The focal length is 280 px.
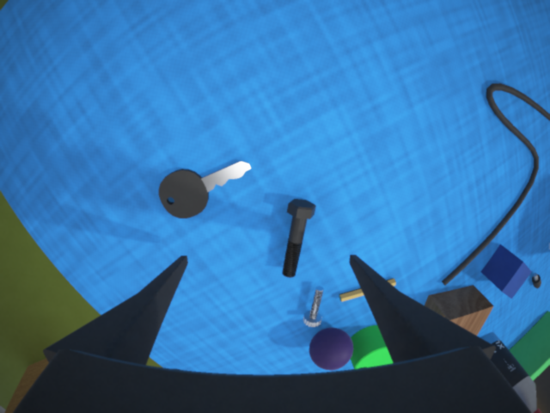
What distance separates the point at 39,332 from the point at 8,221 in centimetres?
74.6

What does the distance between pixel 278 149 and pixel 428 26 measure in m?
0.11

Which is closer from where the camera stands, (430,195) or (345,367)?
(430,195)

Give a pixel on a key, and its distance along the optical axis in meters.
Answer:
(194,188), 0.132 meters

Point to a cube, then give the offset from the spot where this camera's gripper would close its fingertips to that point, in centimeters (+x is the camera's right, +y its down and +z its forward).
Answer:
[506, 271], offset (18.7, 2.5, 2.9)

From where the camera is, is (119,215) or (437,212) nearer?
(119,215)

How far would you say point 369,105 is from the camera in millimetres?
128

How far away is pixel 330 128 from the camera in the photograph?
0.429 feet

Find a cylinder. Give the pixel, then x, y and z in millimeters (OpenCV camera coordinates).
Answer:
(369, 348), at (67, 101, 172)

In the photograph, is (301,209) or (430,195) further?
(430,195)

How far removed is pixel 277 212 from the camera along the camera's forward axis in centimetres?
14.5

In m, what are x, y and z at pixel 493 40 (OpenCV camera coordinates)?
(0.139, -0.105, 0.116)

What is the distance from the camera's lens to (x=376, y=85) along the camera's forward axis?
4.88 inches

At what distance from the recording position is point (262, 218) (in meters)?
0.14

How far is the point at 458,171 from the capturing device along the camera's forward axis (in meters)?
0.15

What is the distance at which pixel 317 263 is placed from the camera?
6.32 inches

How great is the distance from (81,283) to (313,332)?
16.5 cm

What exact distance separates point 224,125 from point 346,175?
0.218ft

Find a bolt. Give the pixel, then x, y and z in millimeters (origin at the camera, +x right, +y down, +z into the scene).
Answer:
[296, 233], at (11, 14, 140)

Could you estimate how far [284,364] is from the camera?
0.20m

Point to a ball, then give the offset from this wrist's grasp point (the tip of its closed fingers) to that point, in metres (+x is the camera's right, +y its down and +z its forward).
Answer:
[331,348], offset (0.039, 0.064, 0.025)

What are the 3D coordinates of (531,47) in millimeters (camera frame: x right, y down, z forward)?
(187, -116, 117)
